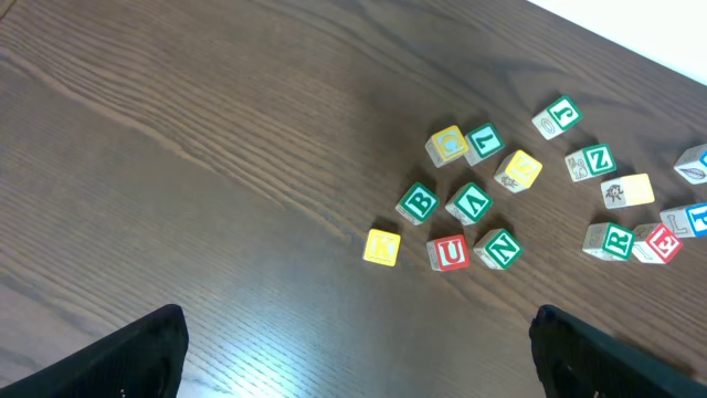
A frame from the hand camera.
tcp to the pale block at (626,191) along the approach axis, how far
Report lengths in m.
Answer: 0.258 meters
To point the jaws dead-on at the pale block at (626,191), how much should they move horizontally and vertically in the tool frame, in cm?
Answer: right: 27.5 centimeters / down: 8.0 centimeters
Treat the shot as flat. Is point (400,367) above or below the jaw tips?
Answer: below
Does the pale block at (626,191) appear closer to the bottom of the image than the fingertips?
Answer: no
